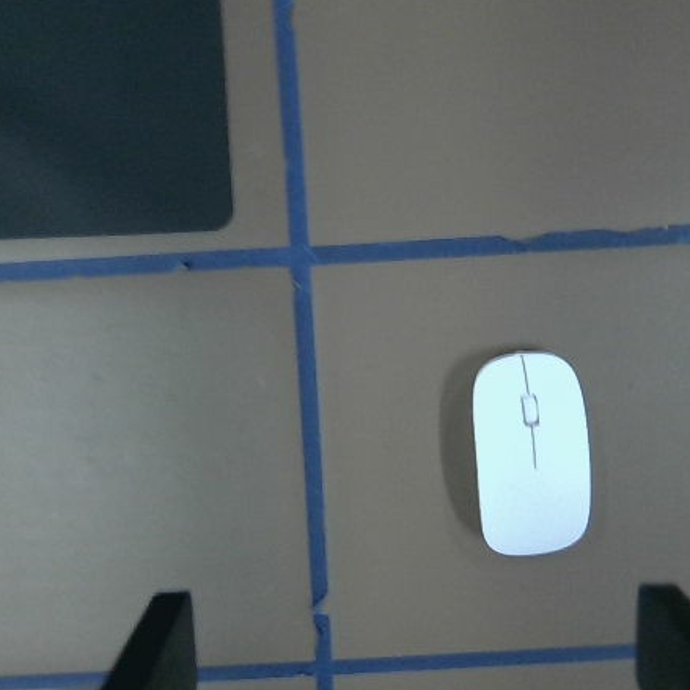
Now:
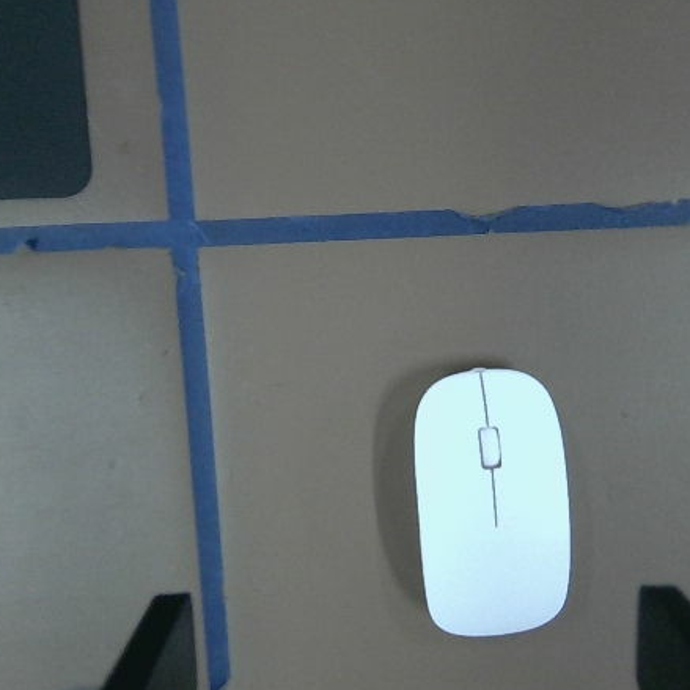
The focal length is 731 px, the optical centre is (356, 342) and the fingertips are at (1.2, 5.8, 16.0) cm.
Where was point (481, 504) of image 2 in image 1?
[523, 452]
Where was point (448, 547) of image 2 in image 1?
[499, 485]
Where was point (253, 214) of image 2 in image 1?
[352, 241]
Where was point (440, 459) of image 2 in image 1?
[493, 419]
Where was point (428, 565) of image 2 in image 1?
[483, 499]
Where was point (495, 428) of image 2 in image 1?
[534, 395]
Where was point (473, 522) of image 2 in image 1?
[517, 465]
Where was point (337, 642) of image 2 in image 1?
[411, 563]
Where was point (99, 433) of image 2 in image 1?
[232, 406]
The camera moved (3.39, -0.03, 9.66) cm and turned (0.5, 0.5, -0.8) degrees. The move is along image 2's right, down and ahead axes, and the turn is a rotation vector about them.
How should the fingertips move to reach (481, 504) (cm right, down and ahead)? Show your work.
Match in image 1: (523, 452)
Lens distortion: small
With the camera's turn undone = (523, 452) rotated by (-0.5, -0.5, 0.8) degrees = (515, 461)
Disparity in y = 461 - 504 = -43 px
Pixels from centre = 461 - 342 = 119 px
Depth = (focal length * move down - pixels from centre * move ahead) / disparity = (731 * (-0.03) - 119 * 9.66) / (-43) = (-21.93 - 1149.54) / (-43) = -1171.47 / (-43) = 27.2 cm
Right of the camera = (x - centre x) * depth / focal length = (481 - 356) * 27.2 / 731 = 4.7 cm
Down from the camera = (y - centre y) * depth / focal length = (504 - 342) * 27.2 / 731 = 6.0 cm
Offset = (right, down, depth) - fingertips = (4.7, 6.0, 27.2) - (1.2, 5.8, 16.0) = (3.5, 0.2, 11.2) cm
Between the fingers? no
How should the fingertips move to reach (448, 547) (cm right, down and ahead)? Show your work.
Match in image 1: (499, 485)
Lens distortion: small
With the camera's turn undone = (499, 485) rotated by (-0.5, -0.5, 0.8) degrees = (491, 493)
Disparity in y = 493 - 547 = -54 px
Pixels from centre = 493 - 342 = 151 px
Depth = (focal length * move down - pixels from centre * move ahead) / disparity = (731 * (-0.03) - 151 * 9.66) / (-54) = (-21.93 - 1458.66) / (-54) = -1480.59 / (-54) = 27.4 cm
Right of the camera = (x - centre x) * depth / focal length = (448 - 356) * 27.4 / 731 = 3.4 cm
Down from the camera = (y - centre y) * depth / focal length = (547 - 342) * 27.4 / 731 = 7.7 cm
Offset = (right, down, depth) - fingertips = (3.4, 7.7, 27.4) - (1.2, 5.8, 16.0) = (2.2, 1.9, 11.4) cm
Between the fingers? no
